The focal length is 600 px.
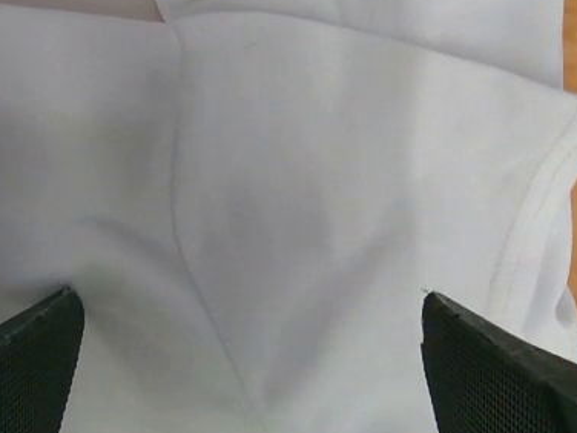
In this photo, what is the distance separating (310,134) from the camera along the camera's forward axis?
174 mm

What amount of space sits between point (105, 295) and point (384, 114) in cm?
9.7

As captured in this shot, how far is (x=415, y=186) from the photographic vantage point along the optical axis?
0.194m

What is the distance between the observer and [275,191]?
17.2 cm

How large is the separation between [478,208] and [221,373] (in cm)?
10.2

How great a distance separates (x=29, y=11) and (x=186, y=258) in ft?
0.239

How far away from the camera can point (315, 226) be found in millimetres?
180

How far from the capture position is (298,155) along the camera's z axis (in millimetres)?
173

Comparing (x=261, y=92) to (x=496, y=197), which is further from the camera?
(x=496, y=197)

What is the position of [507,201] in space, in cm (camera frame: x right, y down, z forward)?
(7.6, -0.5, 21.3)

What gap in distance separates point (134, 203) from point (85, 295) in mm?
27

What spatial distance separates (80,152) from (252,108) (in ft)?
0.156

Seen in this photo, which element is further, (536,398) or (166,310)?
(166,310)

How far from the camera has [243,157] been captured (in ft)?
0.545

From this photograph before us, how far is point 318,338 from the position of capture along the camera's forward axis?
0.189m

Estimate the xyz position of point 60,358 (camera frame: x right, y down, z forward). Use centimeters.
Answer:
(-5.0, 3.1, 12.8)

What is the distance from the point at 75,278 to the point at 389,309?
3.96 inches

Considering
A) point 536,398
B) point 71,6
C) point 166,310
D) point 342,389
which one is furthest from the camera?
point 342,389

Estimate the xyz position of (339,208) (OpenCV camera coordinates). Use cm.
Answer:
(1.5, -0.3, 18.3)

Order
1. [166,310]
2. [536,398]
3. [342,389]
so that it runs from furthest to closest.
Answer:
1. [342,389]
2. [166,310]
3. [536,398]

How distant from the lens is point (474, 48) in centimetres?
19.4

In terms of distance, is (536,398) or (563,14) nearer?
(536,398)

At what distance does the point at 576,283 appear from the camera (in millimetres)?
237
